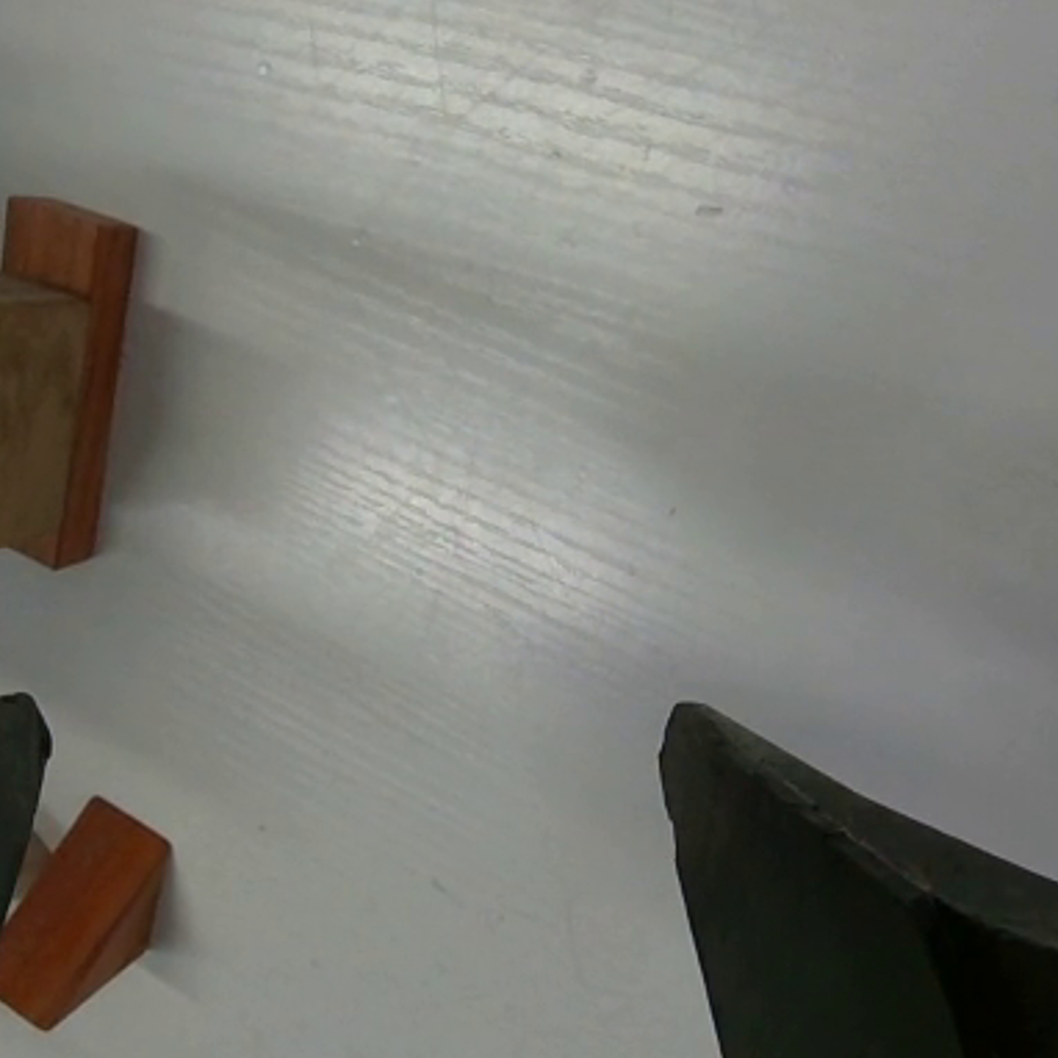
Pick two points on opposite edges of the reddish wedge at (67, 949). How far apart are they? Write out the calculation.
Actual size ≈ 5.9 cm
Edge pixels: (25, 1017), (144, 827)
Size in pixels = sqrt((144 - 25)^2 + (1017 - 827)^2) = 224 px
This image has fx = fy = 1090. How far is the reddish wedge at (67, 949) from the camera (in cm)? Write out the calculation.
Depth = focal length * actual size / size in pixels = 1090 * 5.9 / 224 = 28.7 cm
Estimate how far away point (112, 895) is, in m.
0.305
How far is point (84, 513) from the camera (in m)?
0.285
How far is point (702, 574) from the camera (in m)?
0.218
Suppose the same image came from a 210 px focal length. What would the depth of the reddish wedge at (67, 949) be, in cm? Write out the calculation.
Depth = focal length * actual size / size in pixels = 210 * 5.9 / 224 = 5.5 cm
